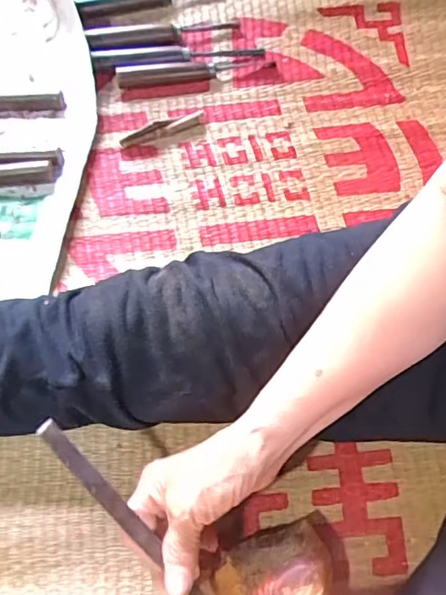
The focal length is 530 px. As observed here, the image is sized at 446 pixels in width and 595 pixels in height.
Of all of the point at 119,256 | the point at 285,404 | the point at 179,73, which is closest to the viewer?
the point at 285,404

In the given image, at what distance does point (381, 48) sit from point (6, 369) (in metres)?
0.498

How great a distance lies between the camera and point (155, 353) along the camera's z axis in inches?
14.62

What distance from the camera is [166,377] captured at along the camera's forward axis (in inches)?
14.83

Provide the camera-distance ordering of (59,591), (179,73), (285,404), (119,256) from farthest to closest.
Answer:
(179,73) → (119,256) → (59,591) → (285,404)

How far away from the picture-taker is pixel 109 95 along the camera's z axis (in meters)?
0.562

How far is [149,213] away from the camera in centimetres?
52.2

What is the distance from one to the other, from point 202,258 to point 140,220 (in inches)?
5.67

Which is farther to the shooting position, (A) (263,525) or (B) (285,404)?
(A) (263,525)

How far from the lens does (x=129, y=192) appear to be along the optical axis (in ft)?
1.736

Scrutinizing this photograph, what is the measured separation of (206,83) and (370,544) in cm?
46.7

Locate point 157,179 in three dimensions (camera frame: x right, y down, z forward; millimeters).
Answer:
(-66, -118, 534)

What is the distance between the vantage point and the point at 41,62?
1.847 feet

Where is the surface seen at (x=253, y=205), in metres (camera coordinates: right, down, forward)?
(0.030, -0.091, 0.527)

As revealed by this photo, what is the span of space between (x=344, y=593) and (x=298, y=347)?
211 millimetres

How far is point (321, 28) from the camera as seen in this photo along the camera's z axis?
1.926ft

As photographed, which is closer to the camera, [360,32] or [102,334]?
[102,334]

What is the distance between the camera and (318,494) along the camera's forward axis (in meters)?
0.439

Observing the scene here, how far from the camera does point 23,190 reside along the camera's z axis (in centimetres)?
52.2

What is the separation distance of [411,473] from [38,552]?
311 millimetres

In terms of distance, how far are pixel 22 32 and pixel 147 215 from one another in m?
0.256

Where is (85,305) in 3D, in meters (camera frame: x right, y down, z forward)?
(-0.099, 0.006, 0.385)
